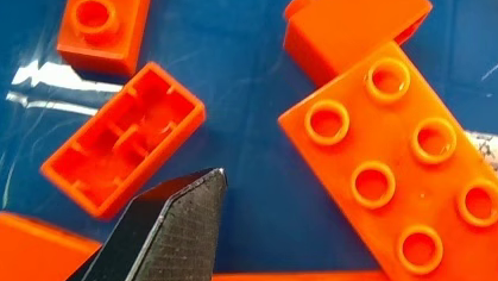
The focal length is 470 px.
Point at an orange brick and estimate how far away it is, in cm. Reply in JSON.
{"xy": [451, 236], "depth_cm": 9.6}
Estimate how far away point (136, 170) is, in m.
0.100
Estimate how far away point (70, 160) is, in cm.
9.8
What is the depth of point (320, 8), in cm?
11.1
